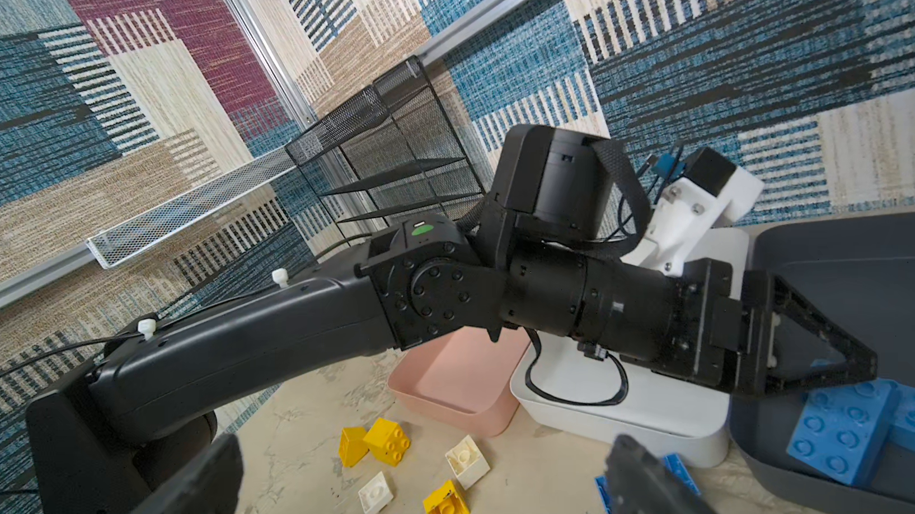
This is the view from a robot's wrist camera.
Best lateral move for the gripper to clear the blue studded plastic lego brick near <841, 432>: left.
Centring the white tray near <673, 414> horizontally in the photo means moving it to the left.
